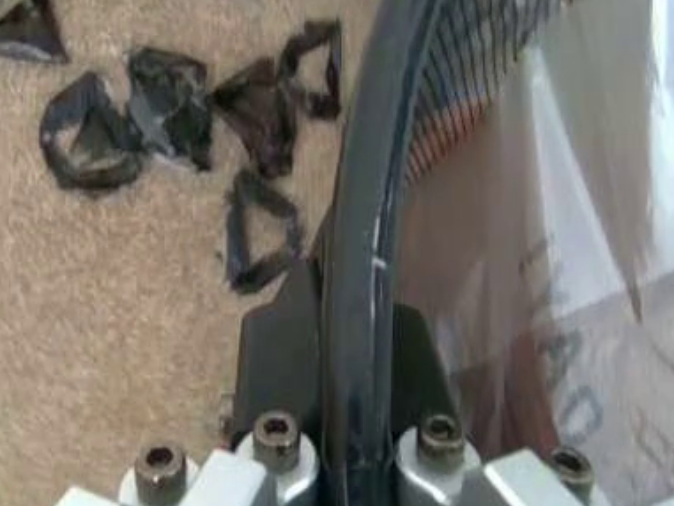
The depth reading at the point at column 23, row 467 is 12.2 inches.
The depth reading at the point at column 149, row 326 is 14.3 inches.
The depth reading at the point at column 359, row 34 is 18.6 inches.
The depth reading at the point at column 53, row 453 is 12.6 inches.
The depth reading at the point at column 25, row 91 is 14.0 inches.
